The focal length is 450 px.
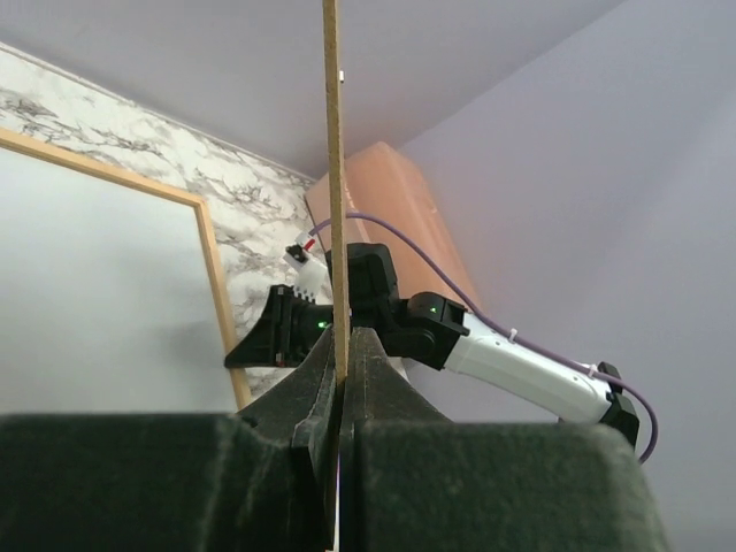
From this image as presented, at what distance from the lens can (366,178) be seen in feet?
2.905

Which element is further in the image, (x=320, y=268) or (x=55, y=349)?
(x=320, y=268)

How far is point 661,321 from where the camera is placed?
80.4 cm

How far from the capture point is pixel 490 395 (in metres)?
0.958

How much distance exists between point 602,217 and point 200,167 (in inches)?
28.96

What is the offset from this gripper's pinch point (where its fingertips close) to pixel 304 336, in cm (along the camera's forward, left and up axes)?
(39.0, 7.4, -4.7)

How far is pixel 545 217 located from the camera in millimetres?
914

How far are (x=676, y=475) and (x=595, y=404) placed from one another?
1.610 feet

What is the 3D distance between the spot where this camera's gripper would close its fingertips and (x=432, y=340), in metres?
0.342

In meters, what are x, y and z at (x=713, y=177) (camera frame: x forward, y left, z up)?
(0.773, -0.595, 0.180)

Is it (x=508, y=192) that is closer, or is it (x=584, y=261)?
(x=584, y=261)

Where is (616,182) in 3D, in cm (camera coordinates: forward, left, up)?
(84.8, -46.7, 18.8)

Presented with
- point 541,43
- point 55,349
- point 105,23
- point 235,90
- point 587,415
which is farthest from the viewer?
point 541,43

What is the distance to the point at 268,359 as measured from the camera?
0.545m

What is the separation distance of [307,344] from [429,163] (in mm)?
645

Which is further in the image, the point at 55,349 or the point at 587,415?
the point at 587,415

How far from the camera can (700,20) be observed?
0.791 m

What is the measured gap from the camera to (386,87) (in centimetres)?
85.3

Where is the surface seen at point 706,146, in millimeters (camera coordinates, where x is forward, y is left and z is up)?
(779, -588, 236)

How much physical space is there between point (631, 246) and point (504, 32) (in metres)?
0.461

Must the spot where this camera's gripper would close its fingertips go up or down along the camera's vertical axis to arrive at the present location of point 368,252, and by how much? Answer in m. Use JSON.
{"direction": "up", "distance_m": 0.050}

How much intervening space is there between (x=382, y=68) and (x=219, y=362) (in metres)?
0.575

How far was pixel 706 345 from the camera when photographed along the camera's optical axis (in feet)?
2.524

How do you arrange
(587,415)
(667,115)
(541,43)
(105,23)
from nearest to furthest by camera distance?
(587,415)
(105,23)
(667,115)
(541,43)

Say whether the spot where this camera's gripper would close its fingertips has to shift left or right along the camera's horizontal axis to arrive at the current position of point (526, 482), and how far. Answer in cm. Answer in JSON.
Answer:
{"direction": "right", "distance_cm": 1.7}

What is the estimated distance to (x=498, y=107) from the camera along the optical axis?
0.968 metres

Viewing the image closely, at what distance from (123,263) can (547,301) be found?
2.472 ft
